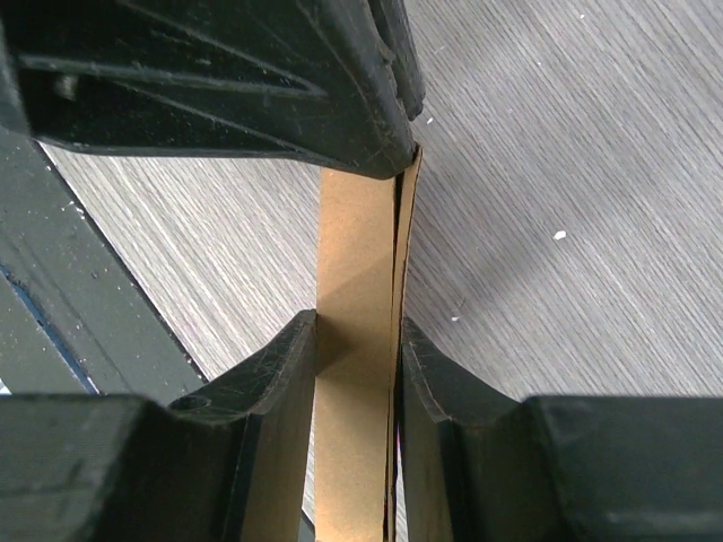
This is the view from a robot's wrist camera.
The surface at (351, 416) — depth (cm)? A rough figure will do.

13 cm.

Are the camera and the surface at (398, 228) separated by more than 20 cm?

Nope.

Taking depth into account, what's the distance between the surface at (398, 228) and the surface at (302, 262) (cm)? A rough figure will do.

About 10 cm apart.

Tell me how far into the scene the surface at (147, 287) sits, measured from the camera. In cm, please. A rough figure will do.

It's about 24 cm away.

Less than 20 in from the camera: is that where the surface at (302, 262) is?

Yep.

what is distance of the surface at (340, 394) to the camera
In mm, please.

135 mm from the camera.

